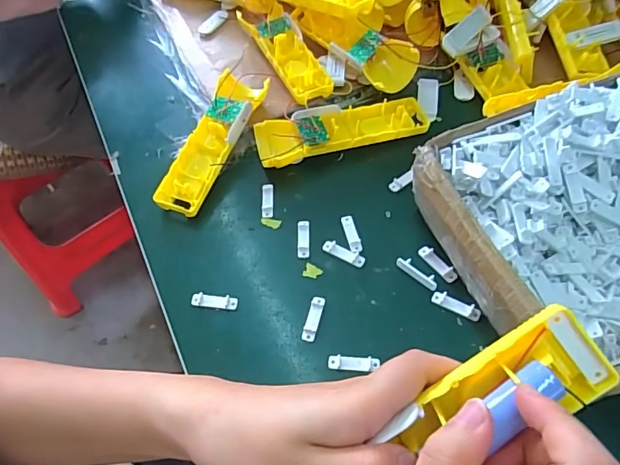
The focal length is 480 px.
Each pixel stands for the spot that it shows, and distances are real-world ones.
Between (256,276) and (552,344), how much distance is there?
0.787ft

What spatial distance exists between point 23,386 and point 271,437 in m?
0.183

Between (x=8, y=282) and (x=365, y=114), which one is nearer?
(x=365, y=114)

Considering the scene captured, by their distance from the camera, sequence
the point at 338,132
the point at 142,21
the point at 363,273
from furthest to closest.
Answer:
the point at 142,21
the point at 338,132
the point at 363,273

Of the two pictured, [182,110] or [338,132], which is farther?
[182,110]

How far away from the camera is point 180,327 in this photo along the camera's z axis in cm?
38.1

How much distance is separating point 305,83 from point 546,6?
0.251 meters

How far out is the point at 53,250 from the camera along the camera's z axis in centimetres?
107.9

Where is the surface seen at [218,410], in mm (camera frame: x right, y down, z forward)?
(-42, 83, 221)

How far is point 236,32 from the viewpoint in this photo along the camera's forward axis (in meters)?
0.586

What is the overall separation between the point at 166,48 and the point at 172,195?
0.243 meters

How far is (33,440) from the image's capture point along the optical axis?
0.277m

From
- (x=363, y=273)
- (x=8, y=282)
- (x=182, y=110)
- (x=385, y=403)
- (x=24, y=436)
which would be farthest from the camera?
(x=8, y=282)

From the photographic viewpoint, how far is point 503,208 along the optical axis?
0.352 m

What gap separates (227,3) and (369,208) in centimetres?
35.0

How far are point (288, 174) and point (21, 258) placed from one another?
88.0cm

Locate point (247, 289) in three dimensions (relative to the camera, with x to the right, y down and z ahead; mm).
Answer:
(-51, 47, 392)

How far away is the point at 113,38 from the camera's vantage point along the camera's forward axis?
2.050ft

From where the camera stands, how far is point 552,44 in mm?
505

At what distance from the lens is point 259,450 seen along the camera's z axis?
0.202 m

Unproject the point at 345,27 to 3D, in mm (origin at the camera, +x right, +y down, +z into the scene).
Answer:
(38, -224, 532)

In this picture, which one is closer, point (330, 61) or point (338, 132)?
point (338, 132)

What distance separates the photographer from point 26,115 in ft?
2.706
